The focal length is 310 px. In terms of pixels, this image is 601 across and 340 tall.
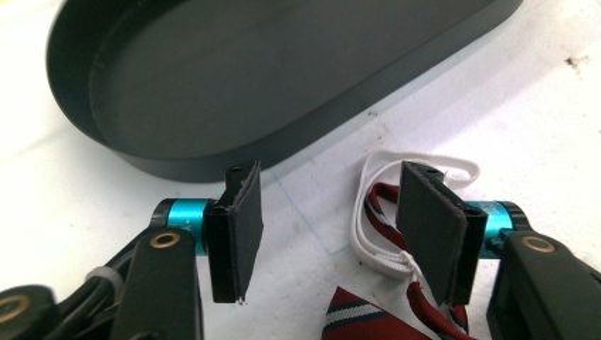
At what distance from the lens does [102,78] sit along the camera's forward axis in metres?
0.185

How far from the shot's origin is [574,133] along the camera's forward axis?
0.506 ft

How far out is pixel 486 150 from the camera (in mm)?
153

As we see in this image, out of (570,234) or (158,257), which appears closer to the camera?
(158,257)

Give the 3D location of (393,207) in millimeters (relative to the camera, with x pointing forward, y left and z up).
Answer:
(142, -43, -17)

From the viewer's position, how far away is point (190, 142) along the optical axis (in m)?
0.165

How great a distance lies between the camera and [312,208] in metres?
0.147

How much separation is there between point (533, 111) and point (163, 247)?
0.185 m

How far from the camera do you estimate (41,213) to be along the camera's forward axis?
0.155m

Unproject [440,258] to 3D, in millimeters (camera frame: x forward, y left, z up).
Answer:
(76, -35, -22)

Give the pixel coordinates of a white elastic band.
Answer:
(357, 224)

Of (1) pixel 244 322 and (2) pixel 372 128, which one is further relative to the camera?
(2) pixel 372 128

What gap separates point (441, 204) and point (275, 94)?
121 millimetres

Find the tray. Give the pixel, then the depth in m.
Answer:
(284, 133), 0.135 m

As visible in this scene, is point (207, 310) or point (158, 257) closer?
point (158, 257)

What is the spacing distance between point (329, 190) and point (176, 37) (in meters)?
0.140

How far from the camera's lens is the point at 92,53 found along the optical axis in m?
0.187

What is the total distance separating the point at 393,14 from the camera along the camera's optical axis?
19.0 centimetres

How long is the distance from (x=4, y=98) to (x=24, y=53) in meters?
0.036
